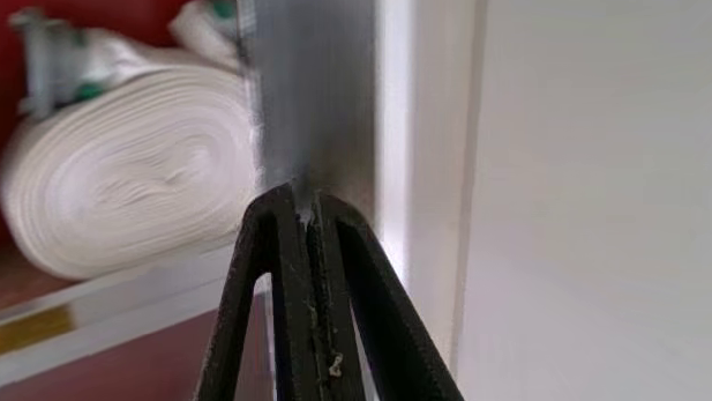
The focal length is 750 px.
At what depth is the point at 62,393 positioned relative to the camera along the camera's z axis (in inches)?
29.18

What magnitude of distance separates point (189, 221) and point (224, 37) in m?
0.19

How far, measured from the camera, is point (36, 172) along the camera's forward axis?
677 mm

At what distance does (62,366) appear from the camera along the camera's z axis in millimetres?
728

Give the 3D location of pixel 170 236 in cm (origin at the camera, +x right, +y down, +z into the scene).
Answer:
(-19.8, 3.7, 77.1)

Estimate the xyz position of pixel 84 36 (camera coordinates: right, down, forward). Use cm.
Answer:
(-26.0, -15.8, 68.9)

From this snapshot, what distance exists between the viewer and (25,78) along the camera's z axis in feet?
2.45

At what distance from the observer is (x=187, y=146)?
755 mm

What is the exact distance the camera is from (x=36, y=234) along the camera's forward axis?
0.69 metres

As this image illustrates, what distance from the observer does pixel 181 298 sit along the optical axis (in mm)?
774

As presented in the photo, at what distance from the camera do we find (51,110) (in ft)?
2.24

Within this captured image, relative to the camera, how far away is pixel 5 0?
2.326ft

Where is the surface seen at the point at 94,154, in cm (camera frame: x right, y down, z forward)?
(-25.8, -4.6, 70.4)

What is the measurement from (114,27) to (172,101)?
0.416 ft
